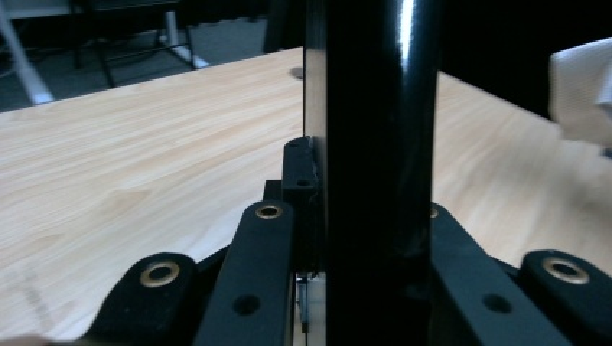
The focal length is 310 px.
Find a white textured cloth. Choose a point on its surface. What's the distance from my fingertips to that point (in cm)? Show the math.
Where the fingertips would meet: pixel (319, 159), depth ≈ 10.8 cm
White textured cloth: pixel (580, 64), depth ≈ 25.8 cm
Ahead = object depth - fingertip depth = 25.8 - 10.8 = 15.0 cm
Right of the fingertips ≈ 22.3 cm
Down from the fingertips ≈ -8.6 cm
Straight-line distance = sqrt(ahead^2 + right^2 + down^2) = sqrt(15.0^2 + 22.3^2 + (-8.6)^2) = 28.2 cm
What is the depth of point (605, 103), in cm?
25.0
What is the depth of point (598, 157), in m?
0.433
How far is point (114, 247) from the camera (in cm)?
22.5
